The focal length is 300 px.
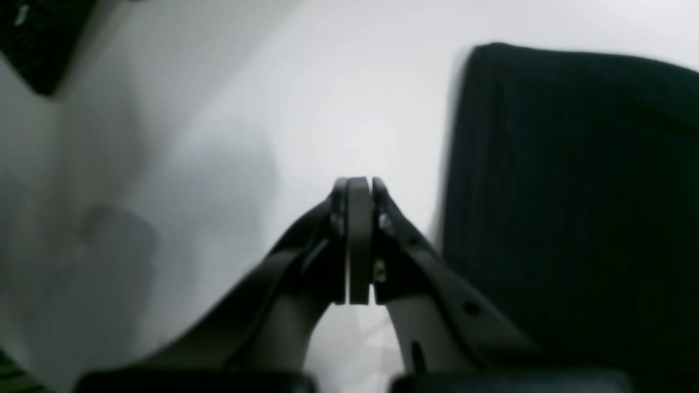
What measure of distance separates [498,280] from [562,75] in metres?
0.129

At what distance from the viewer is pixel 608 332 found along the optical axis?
0.512 feet

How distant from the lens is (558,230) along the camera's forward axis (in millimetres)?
168

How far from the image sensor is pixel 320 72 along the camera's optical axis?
224 millimetres

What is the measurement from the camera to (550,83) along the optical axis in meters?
0.177

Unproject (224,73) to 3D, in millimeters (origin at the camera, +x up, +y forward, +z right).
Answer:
(106, 248, -110)

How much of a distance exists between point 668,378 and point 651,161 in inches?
4.43

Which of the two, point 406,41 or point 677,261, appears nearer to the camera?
point 677,261

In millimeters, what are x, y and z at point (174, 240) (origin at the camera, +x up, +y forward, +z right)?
(-33, 238, -146)

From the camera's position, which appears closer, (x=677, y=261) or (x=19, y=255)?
(x=677, y=261)

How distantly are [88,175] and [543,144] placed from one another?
36.9 centimetres

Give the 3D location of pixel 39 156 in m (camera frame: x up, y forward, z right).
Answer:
(0.043, 0.288, -0.313)

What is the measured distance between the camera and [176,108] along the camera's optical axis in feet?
0.841

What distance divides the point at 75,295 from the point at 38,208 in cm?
9.8

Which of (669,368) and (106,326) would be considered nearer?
(669,368)

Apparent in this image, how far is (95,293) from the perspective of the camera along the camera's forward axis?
0.821 ft

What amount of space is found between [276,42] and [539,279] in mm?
252

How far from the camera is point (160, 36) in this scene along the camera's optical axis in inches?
10.73

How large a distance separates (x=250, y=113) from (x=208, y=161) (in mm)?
52

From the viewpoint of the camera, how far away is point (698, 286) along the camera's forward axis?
0.147m

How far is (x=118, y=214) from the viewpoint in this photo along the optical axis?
0.837 feet
